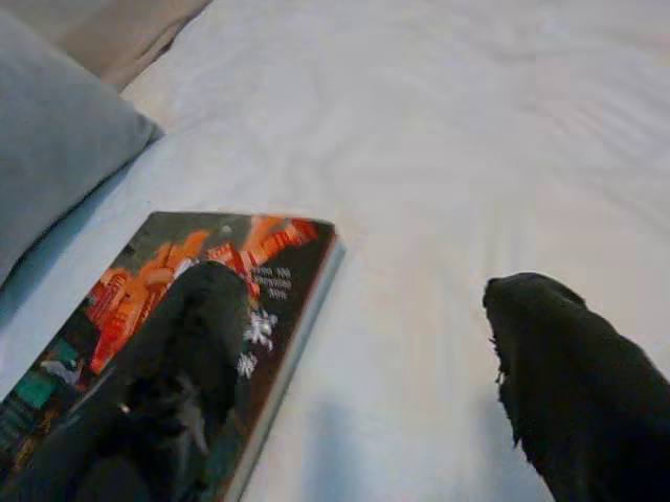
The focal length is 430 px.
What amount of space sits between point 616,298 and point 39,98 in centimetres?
40.3

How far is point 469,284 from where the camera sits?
230mm

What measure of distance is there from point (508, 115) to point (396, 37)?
0.610 feet

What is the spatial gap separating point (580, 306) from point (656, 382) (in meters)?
0.019

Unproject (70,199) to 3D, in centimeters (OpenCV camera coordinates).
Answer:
(-21.4, -4.0, 34.7)

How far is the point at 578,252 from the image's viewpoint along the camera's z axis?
228mm

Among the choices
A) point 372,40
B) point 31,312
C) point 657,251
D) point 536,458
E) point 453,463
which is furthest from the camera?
point 372,40

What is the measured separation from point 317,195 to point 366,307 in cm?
10.4

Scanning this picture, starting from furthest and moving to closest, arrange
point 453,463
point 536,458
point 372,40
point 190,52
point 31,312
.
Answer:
point 190,52
point 372,40
point 31,312
point 453,463
point 536,458

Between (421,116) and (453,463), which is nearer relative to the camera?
(453,463)

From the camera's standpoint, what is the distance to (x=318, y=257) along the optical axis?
9.47 inches

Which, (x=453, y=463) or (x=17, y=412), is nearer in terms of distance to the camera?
(x=453, y=463)

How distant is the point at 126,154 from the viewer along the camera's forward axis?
1.279 ft

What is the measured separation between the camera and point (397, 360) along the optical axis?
0.212m

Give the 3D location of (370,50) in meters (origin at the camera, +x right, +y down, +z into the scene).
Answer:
(0.039, -0.202, 0.434)

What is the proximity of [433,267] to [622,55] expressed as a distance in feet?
0.826

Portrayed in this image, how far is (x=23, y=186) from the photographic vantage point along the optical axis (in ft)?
1.002

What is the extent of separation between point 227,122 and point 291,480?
12.74 inches

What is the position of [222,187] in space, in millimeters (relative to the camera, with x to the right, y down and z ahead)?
(-88, -48, 339)

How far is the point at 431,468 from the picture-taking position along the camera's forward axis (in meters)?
0.179

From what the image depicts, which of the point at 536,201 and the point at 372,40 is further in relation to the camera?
the point at 372,40

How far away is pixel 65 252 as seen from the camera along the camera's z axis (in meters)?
0.335

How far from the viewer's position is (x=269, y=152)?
0.356 meters
